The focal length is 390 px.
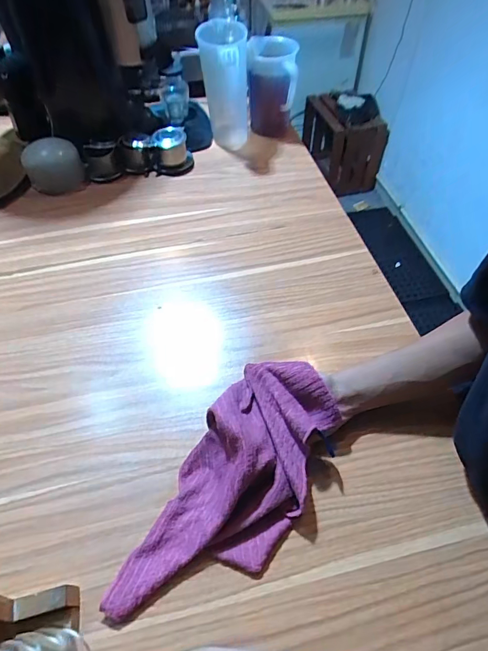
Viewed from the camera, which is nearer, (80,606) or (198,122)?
(80,606)

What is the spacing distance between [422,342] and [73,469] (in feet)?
1.50

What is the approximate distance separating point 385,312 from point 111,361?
426 millimetres

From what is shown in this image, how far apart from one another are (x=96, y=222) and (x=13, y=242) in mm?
152

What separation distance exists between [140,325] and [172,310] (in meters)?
0.06

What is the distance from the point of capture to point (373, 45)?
6.746ft

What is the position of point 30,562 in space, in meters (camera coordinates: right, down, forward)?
(-0.231, 0.255, 0.424)

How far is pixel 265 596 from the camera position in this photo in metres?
0.40

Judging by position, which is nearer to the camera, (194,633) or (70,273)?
(194,633)

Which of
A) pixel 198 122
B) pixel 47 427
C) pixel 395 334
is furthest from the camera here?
pixel 198 122

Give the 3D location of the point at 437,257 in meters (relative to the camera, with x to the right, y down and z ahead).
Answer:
(1.029, -0.361, 2.088)

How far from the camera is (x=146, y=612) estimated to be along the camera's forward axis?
39.6 centimetres

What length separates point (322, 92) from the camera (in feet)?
7.87

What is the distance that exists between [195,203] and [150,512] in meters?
0.59

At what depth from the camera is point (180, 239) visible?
2.403 ft

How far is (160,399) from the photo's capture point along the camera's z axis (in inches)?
21.12

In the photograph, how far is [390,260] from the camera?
2216 millimetres

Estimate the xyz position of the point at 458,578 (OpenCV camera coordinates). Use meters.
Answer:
(0.223, 0.262, 0.408)

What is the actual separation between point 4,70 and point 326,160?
1.85 meters

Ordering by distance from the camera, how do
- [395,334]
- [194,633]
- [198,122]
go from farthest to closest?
[198,122] → [395,334] → [194,633]

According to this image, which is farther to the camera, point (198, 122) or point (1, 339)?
point (198, 122)

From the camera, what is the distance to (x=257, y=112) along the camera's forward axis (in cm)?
90.5

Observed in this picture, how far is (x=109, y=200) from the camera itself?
0.81 m
